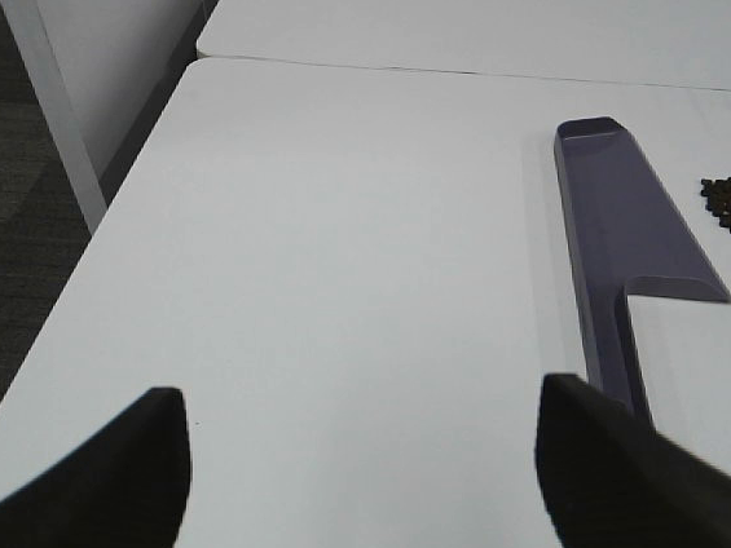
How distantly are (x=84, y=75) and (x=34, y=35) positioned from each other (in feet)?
0.211

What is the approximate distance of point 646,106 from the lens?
2.032 ft

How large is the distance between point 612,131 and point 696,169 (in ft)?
0.256

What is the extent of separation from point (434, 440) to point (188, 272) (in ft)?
0.712

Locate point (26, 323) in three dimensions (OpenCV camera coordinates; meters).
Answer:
(-0.713, 0.104, 1.346)

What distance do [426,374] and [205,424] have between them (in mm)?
145

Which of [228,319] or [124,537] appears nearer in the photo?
[124,537]

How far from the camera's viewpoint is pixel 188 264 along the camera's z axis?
1.574 feet

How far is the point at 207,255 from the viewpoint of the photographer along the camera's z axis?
1.594 feet

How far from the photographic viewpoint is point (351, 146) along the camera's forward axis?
0.571m

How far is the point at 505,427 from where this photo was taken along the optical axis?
40.4 centimetres

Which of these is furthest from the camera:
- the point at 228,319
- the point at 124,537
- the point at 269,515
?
the point at 228,319

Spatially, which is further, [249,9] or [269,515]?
[249,9]

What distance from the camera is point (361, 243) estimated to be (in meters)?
0.498

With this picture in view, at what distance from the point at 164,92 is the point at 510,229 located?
1.319 feet

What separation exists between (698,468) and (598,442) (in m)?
0.014

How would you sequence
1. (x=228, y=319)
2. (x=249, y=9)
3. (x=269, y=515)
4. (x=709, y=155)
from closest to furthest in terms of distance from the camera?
(x=269, y=515)
(x=228, y=319)
(x=709, y=155)
(x=249, y=9)

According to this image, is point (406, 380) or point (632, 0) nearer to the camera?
point (406, 380)

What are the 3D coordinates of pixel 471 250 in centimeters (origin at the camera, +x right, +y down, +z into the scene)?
(8.3, -1.9, 49.8)

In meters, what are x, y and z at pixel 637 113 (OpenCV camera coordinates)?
(0.259, -0.154, 0.613)

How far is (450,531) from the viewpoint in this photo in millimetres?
363

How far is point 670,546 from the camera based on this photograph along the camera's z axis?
0.077 meters

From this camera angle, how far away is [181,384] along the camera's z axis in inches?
16.36
